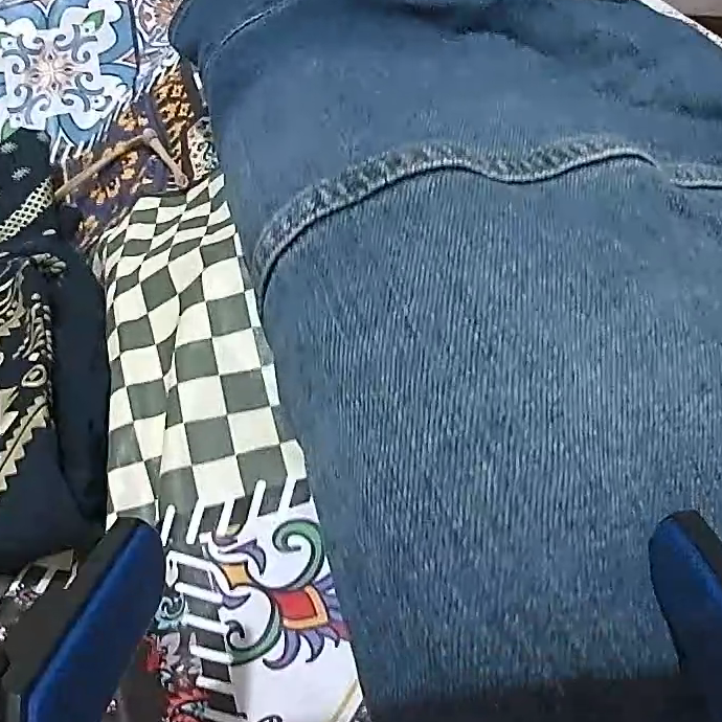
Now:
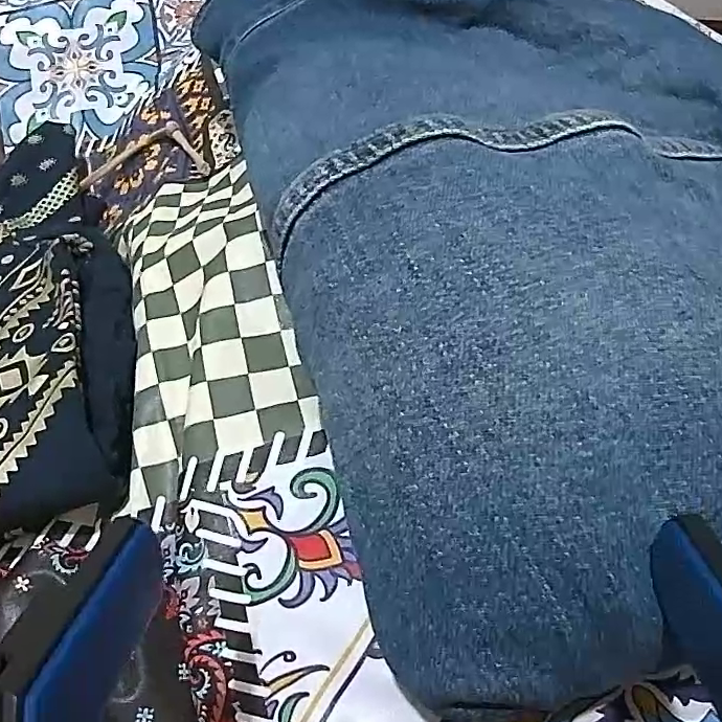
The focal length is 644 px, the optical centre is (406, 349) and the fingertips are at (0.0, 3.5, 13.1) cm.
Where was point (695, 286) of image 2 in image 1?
[717, 352]
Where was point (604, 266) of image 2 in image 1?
[621, 330]
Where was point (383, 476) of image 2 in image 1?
[379, 561]
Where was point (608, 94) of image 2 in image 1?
[617, 111]
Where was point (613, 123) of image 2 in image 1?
[627, 152]
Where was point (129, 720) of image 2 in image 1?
out of view
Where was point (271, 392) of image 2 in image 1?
[251, 436]
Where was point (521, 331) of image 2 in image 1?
[534, 406]
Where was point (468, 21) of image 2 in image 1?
[464, 26]
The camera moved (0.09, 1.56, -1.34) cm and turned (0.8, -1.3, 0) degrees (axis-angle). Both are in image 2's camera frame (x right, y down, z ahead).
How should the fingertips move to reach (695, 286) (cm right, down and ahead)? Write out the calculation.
Match in image 1: (717, 352)
Lens distortion: large, but it has little effect on this depth
Corrected for the turn = (717, 352) rotated by (-0.8, 1.3, 0) degrees = (735, 361)
Disparity in y = 361 - 286 = 75 px
Pixels from centre = 361 - 349 = 12 px
Depth = (focal length · move down - pixels from centre · move ahead) / disparity = (644 · 1.56 - 12 · (-1.34)) / 75 = (1004.64 - (-16.08)) / 75 = 1020.72 / 75 = 13.6 cm
Right of the camera ≈ 6.6 cm
Down from the camera ≈ -1.4 cm
Offset = (right, down, depth) - fingertips = (6.6, -1.4, 13.6) - (0.0, 3.5, 13.1) = (6.6, -4.9, 0.5) cm
Is that point where the fingertips would close? no
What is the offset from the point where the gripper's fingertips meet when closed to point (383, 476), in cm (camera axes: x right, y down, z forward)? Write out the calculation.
Match in image 1: (379, 561)
Lens distortion: small
Corrected for the turn = (379, 561) rotated by (-0.8, 1.3, 0) degrees = (394, 571)
Disparity in y = 571 - 476 = 95 px
Pixels from centre = 571 - 349 = 222 px
Depth = (focal length · move down - pixels from centre · move ahead) / disparity = (644 · 1.56 - 222 · (-1.34)) / 95 = (1004.64 - (-297.48)) / 95 = 1302.12 / 95 = 13.7 cm
Right of the camera = (x - centre x) · depth / focal length = (383 - 406) · 13.7 / 644 = -0.5 cm
Down from the camera = (y - centre y) · depth / focal length = (476 - 349) · 13.7 / 644 = 2.7 cm
Offset = (right, down, depth) - fingertips = (-0.5, 2.7, 13.7) - (0.0, 3.5, 13.1) = (-0.5, -0.8, 0.6) cm
Is that point where the fingertips would close? maybe
